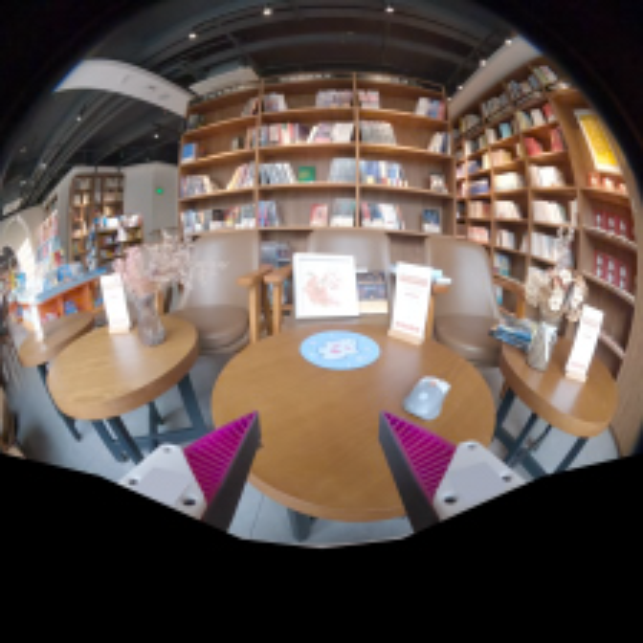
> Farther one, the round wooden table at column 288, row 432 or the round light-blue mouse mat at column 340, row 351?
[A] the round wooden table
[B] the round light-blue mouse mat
[B]
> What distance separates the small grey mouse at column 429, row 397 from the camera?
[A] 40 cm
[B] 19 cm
[A]
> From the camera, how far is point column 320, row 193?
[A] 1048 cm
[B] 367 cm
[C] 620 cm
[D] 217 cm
[D]
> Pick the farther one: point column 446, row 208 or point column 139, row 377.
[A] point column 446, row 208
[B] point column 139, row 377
[A]
